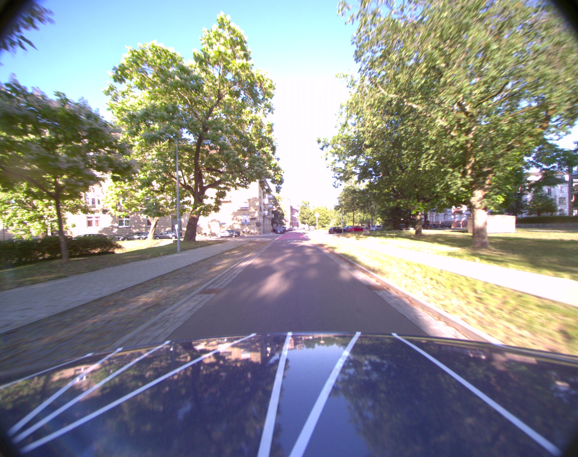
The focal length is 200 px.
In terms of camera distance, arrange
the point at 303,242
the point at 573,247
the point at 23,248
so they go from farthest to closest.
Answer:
the point at 303,242, the point at 573,247, the point at 23,248

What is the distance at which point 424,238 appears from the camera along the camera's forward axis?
53.2ft

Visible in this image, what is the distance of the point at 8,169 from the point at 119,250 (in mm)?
5472

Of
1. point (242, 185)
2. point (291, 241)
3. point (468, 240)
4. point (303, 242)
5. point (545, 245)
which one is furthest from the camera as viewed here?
point (242, 185)

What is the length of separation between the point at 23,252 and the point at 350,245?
1603 cm

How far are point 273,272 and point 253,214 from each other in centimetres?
3723

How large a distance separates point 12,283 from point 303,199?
187 feet

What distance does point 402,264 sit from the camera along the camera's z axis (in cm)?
748

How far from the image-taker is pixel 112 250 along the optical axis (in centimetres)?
1119

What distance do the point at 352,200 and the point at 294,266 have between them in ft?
68.7

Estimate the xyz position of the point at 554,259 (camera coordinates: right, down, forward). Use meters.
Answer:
(8.57, 0.94, 6.57)

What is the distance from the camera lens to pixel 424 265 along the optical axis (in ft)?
23.4

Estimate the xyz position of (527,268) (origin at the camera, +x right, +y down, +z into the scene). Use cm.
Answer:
(698, 109, 597)

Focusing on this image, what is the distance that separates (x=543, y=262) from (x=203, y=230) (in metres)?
45.0

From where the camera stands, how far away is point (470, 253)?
842 cm

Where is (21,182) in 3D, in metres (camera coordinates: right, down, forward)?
(-8.95, -1.61, 6.78)

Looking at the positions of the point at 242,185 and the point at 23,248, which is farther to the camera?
the point at 242,185

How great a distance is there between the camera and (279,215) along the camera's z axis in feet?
233

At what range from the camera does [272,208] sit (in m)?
63.7

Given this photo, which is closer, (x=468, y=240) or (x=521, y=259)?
(x=521, y=259)

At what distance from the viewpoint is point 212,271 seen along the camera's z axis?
831cm

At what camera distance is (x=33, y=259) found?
7953 millimetres

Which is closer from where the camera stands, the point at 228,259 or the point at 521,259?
the point at 521,259
